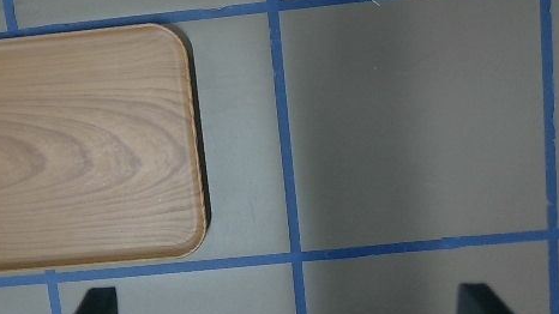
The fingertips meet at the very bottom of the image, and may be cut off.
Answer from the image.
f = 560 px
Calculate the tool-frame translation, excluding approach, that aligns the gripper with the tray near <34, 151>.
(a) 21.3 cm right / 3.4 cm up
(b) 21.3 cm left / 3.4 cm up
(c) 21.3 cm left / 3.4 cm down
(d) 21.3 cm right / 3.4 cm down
(c) 21.3 cm left / 3.4 cm down
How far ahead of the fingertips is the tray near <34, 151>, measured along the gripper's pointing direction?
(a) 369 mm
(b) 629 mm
(a) 369 mm
